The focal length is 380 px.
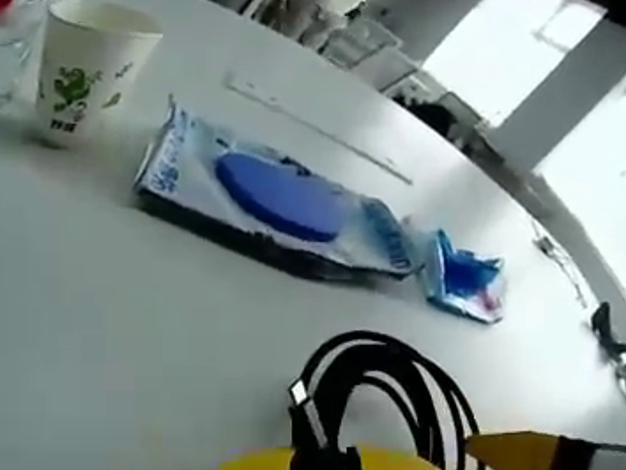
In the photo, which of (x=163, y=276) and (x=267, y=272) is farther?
(x=267, y=272)

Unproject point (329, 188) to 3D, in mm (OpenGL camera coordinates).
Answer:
(14, 40, -321)

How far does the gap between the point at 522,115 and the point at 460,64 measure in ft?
3.969

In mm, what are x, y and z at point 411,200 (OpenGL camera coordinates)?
(126, 46, -471)

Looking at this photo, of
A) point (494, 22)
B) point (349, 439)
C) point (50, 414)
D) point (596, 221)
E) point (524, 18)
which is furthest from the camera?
point (494, 22)

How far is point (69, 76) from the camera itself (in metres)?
0.158

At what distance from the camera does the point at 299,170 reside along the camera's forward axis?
326 millimetres

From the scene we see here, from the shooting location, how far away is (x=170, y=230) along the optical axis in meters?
0.197

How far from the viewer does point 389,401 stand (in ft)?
0.655

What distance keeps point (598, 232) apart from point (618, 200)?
0.271 metres

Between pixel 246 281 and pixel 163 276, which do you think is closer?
pixel 163 276

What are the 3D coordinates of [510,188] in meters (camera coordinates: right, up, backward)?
(1.337, 0.358, -2.304)

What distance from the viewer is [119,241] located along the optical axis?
0.563 feet

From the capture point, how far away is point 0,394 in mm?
90

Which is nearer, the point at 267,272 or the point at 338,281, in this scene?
the point at 267,272

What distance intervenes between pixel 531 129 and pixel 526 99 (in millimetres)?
341

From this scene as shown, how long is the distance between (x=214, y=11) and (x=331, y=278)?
74.6 centimetres

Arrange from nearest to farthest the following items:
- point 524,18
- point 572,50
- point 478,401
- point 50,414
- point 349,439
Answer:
point 50,414, point 349,439, point 478,401, point 572,50, point 524,18

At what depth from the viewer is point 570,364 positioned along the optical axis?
475mm

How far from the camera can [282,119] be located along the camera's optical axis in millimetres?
413

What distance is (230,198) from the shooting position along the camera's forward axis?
23.8 centimetres

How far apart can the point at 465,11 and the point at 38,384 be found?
4.924 m

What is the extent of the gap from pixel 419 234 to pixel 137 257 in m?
0.262
